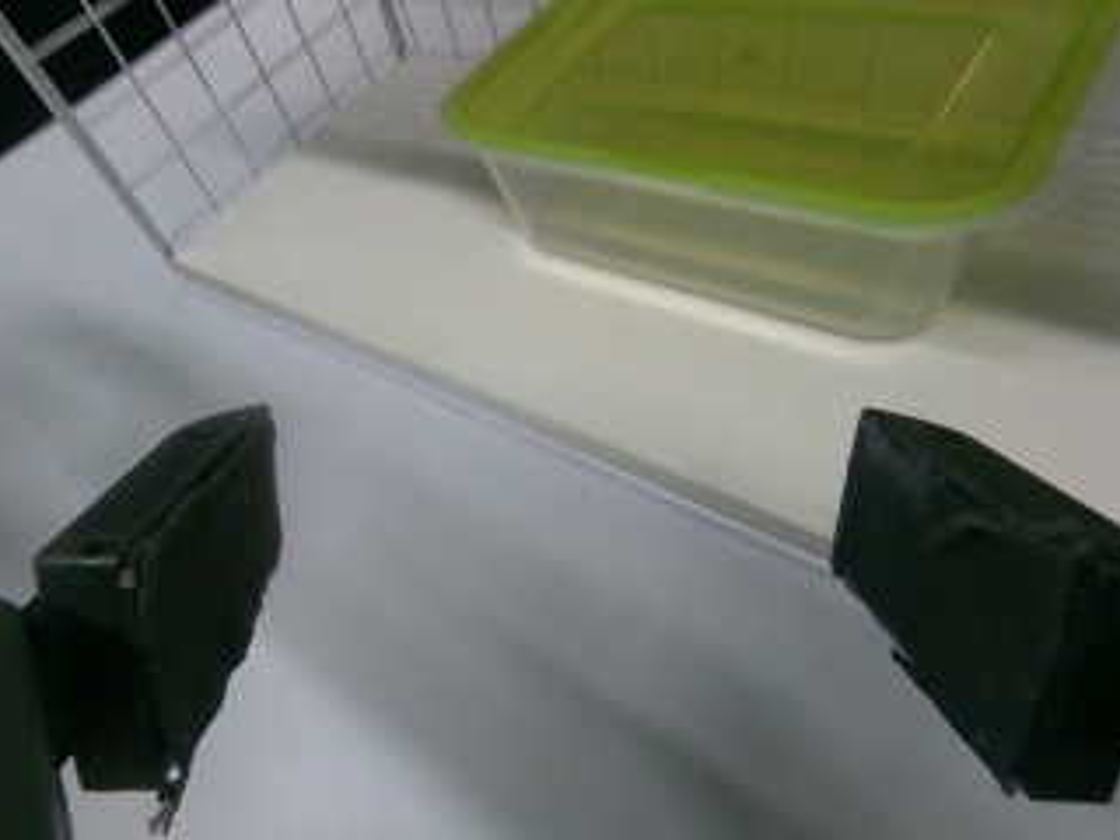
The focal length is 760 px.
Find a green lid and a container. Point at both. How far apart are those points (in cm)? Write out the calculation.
Green lid: at (866, 110), depth: about 23.4 cm
Container: at (911, 113), depth: about 22.7 cm
Difference in the image plane: about 1.1 cm
Depth difference = 23.4 - 22.7 = 0.7 cm
Distance = sqrt(difference in the image plane^2 + depth difference^2) = sqrt(1.1^2 + 0.7^2) = 1.3 cm
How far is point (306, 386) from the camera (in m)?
0.26
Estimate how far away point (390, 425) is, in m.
0.24
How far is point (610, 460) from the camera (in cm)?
20.1
